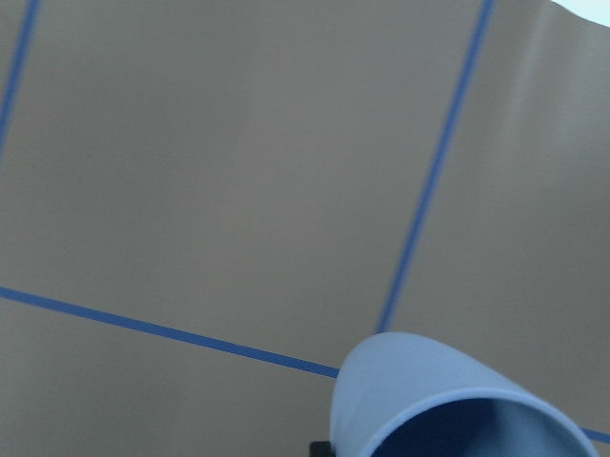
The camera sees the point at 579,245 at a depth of 45.4cm.
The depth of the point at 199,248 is 42.6cm.
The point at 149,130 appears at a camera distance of 41.0cm.
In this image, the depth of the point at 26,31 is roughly 39.3cm.
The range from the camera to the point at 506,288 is 45.4cm.
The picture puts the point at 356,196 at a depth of 43.1cm.
